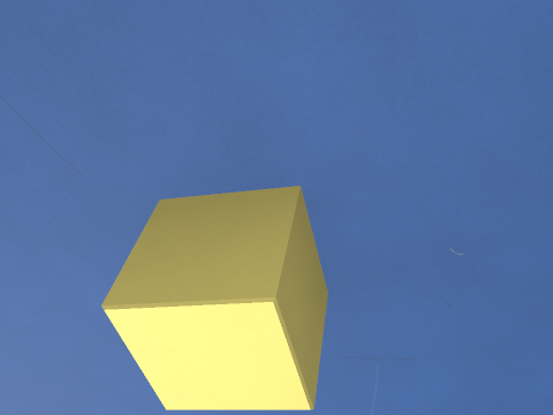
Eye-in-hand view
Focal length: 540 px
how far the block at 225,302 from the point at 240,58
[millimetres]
43
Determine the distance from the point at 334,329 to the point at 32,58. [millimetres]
92
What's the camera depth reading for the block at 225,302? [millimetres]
90
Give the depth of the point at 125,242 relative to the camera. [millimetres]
131
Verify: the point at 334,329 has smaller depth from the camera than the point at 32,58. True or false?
False.
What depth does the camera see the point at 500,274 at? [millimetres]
118
